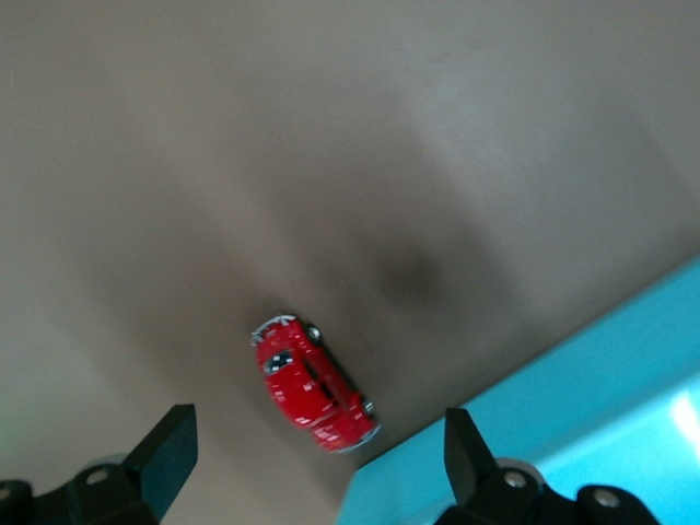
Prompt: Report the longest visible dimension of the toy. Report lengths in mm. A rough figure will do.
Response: ~110 millimeters

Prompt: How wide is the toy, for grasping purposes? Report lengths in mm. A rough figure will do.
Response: ~50 millimeters

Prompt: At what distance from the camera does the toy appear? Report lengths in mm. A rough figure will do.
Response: ~278 millimeters

